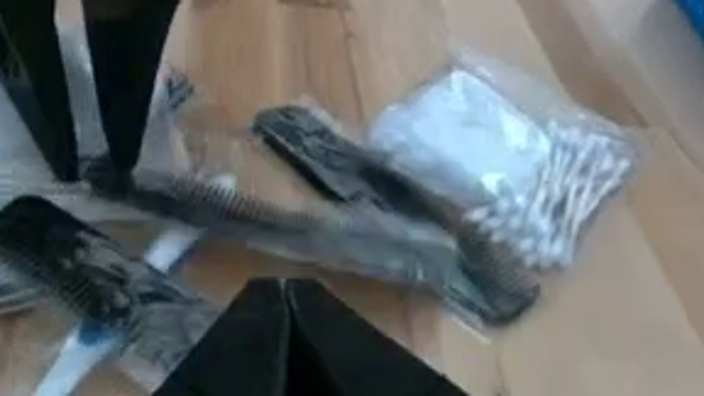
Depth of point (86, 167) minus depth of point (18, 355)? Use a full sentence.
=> Measured from the camera, point (86, 167) sits behind point (18, 355) by 50 millimeters.
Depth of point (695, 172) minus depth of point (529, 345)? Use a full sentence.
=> Measured from the camera, point (695, 172) sits behind point (529, 345) by 91 millimeters.
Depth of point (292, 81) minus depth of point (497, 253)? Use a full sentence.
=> Measured from the camera, point (292, 81) sits behind point (497, 253) by 61 millimeters.
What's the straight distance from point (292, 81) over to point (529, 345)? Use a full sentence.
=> The distance of point (292, 81) from point (529, 345) is about 153 millimeters.
